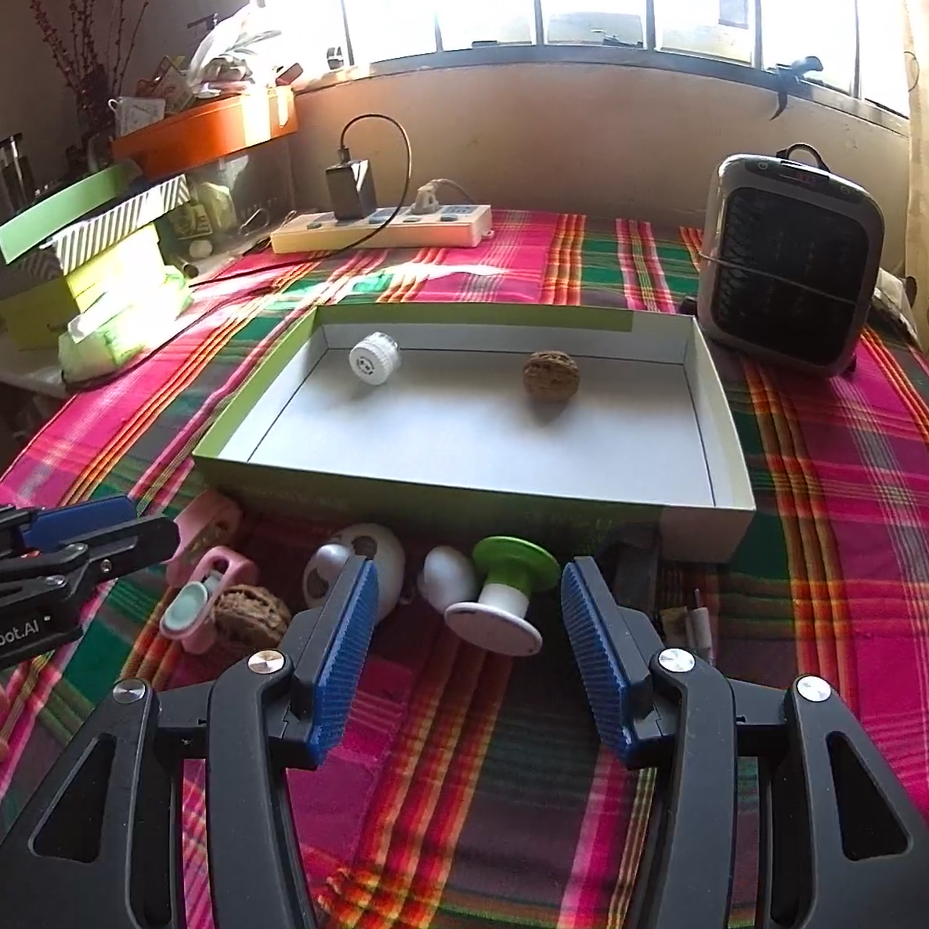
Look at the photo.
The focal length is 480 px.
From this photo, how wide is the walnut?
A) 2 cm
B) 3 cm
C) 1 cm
B)

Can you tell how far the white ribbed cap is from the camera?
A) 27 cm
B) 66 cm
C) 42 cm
A)

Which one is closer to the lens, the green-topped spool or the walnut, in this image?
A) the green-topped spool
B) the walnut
A)

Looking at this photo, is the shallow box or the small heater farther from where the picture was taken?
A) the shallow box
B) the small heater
B)

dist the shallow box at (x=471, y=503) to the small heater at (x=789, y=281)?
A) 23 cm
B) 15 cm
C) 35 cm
A)

